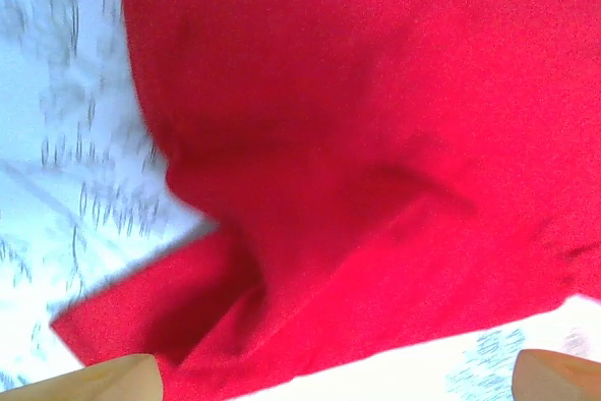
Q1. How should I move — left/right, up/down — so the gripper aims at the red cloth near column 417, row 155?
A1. right by 4 cm, then up by 2 cm

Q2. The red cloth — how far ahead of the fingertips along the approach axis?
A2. around 10 cm

